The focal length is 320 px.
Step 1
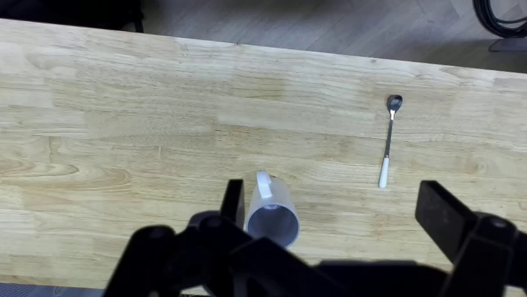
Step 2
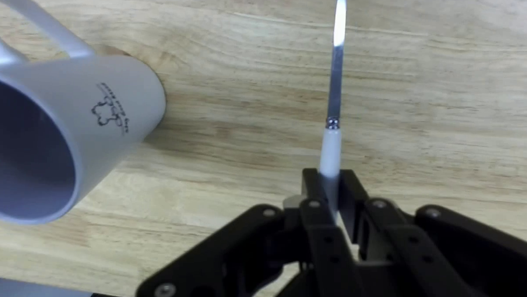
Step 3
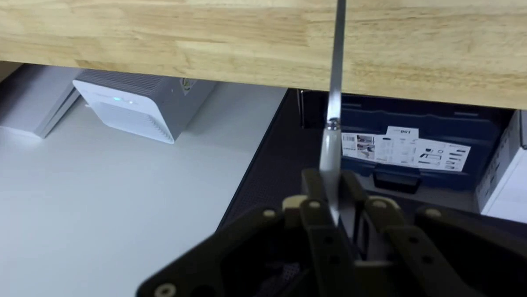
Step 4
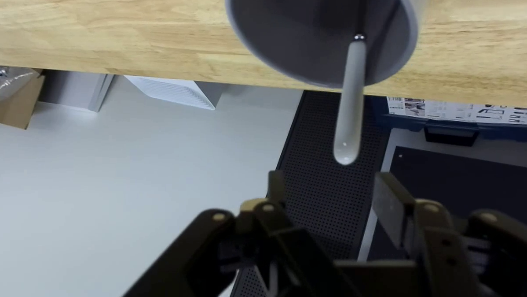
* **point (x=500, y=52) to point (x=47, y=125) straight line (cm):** 193.4
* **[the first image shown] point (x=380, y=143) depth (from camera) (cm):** 58.9
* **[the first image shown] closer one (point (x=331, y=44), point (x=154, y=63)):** point (x=154, y=63)
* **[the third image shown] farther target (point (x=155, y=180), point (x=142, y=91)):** point (x=155, y=180)
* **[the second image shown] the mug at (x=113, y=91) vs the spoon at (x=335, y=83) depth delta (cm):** 5.2
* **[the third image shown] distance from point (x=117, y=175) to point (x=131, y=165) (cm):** 6.1
